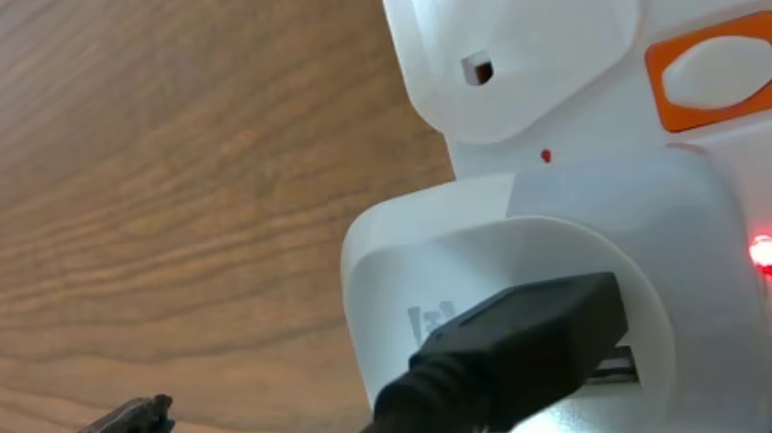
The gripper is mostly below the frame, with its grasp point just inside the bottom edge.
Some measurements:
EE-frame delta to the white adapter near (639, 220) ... Right: 0.03 meters / up: 0.04 meters / back: 0.00 meters.
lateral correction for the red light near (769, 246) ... Right.
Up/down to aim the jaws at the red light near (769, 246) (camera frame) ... Up.
